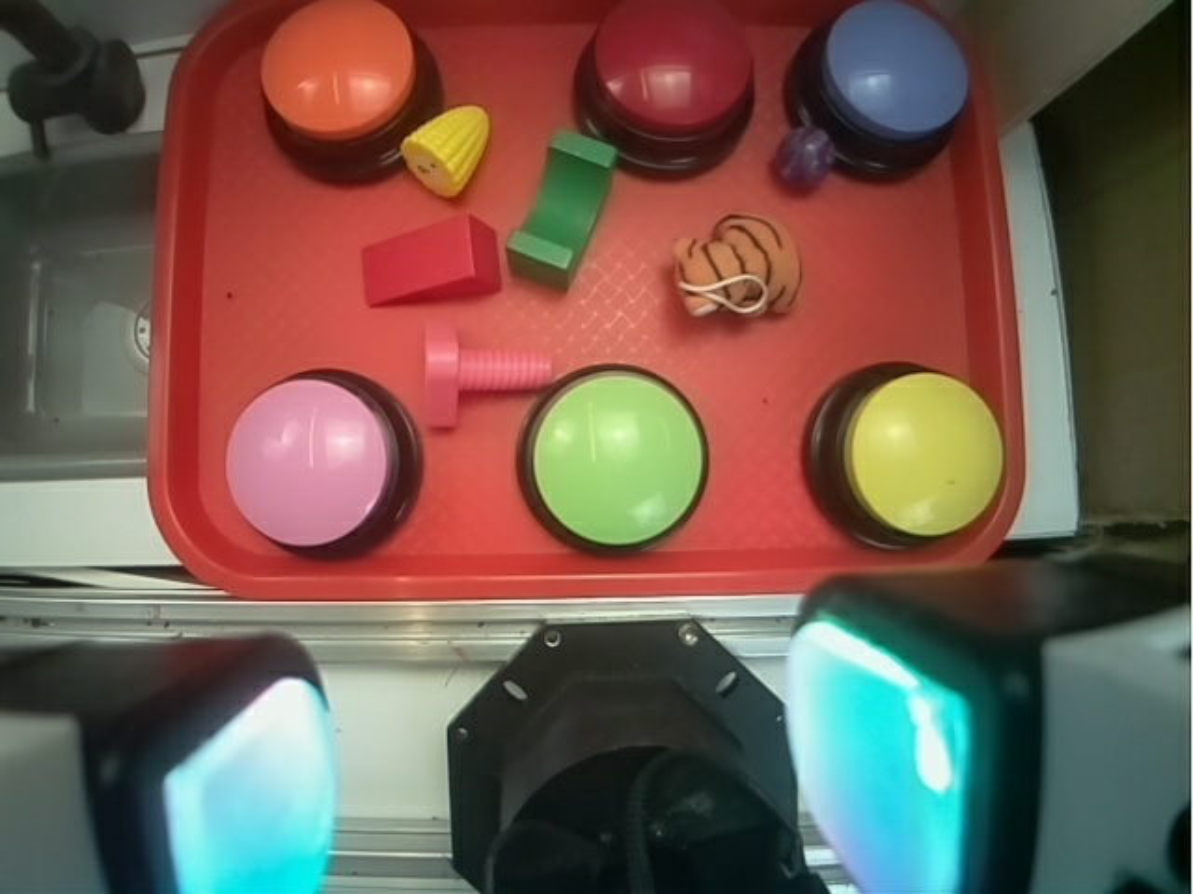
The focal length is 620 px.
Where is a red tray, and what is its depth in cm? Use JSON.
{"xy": [258, 302], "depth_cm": 28.9}
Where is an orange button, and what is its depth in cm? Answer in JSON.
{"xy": [338, 66], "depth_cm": 26.2}
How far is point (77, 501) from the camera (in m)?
0.28
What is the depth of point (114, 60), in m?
0.28
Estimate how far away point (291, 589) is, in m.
0.28
